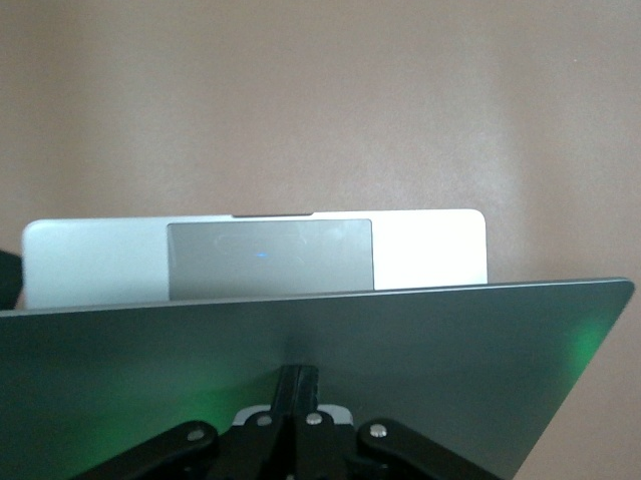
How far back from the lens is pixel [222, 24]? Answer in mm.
264
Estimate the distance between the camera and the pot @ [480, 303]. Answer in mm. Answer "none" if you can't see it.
none
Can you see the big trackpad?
Yes
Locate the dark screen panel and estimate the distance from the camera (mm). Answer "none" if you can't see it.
[301, 360], 159 mm
